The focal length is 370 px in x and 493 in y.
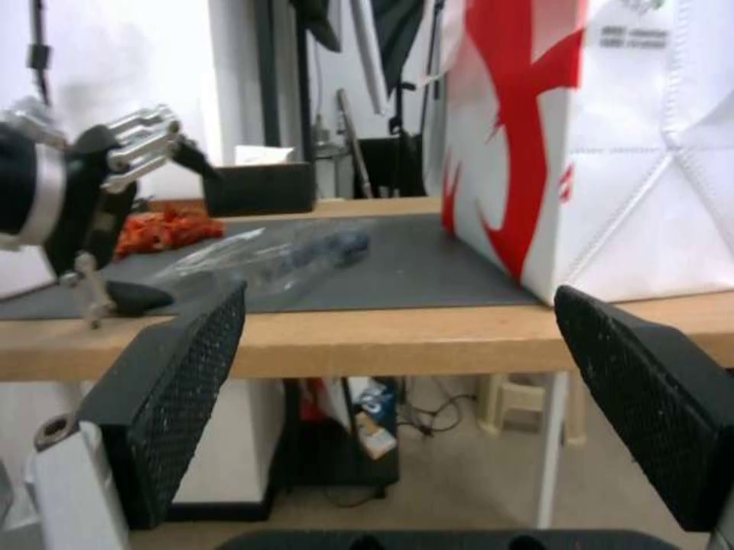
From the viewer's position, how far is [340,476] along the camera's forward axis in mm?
1219

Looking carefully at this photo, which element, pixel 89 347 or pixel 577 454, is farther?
pixel 577 454

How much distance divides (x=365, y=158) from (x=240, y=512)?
6.777ft

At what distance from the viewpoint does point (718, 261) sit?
12.43 inches

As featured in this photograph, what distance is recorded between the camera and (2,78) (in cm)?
88.5

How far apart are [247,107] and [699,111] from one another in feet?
3.353

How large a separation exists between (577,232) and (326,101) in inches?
105.56

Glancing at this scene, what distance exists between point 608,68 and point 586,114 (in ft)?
0.095

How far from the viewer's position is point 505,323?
297 millimetres

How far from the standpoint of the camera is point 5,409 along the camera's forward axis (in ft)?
3.641

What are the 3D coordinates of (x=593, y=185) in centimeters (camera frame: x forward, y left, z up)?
(28.9, -17.5, 5.7)

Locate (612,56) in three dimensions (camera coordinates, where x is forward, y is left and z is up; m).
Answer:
(0.273, -0.179, 0.126)

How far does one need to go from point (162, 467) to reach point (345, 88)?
2876mm

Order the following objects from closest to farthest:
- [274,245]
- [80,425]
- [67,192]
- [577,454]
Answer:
[80,425] < [67,192] < [274,245] < [577,454]

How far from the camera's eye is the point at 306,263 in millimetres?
433

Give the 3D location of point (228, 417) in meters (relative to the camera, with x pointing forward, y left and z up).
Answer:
(1.101, 0.421, -0.303)

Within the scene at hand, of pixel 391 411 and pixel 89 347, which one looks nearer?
pixel 89 347

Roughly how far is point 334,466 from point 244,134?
2.755ft

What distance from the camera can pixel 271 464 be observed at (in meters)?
1.247

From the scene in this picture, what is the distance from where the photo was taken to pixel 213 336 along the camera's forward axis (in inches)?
3.84

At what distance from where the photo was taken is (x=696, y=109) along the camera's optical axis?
0.947 feet

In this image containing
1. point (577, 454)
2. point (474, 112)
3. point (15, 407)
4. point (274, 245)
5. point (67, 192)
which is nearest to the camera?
point (67, 192)

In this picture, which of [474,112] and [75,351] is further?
[474,112]
